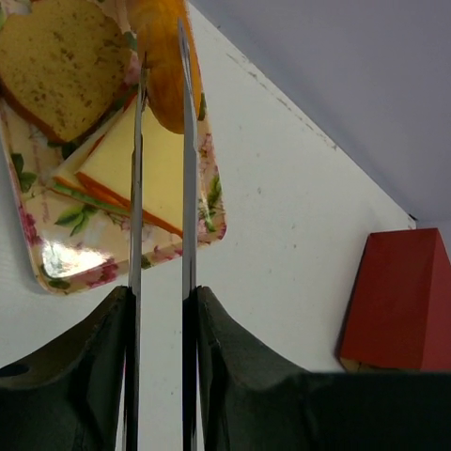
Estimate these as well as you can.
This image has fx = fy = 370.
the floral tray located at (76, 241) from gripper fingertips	0.169 m
